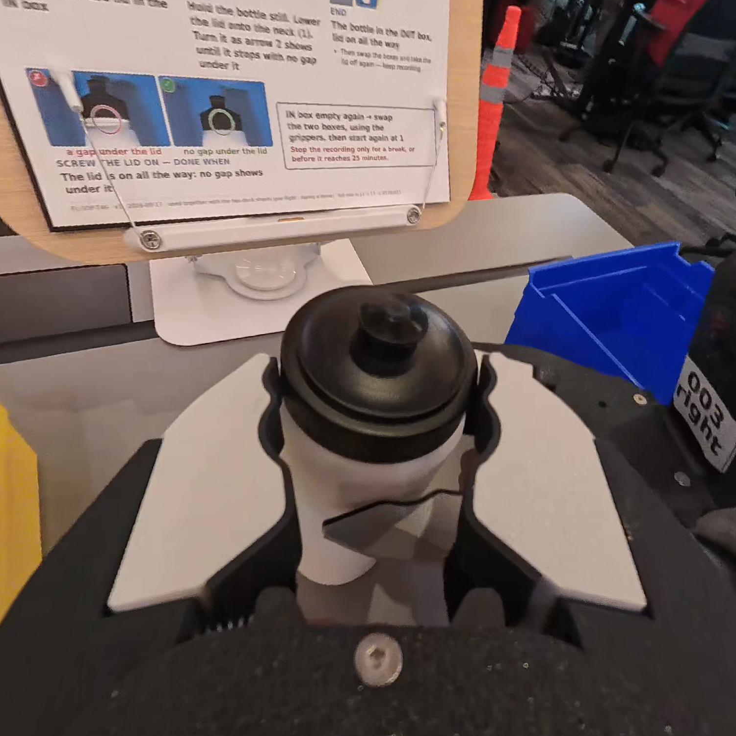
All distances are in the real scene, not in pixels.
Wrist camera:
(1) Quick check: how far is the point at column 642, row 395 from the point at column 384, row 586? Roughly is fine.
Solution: 20 centimeters
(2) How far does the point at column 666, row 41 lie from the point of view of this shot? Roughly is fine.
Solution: 209 centimeters
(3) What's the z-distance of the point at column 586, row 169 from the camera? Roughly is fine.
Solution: 245 centimeters
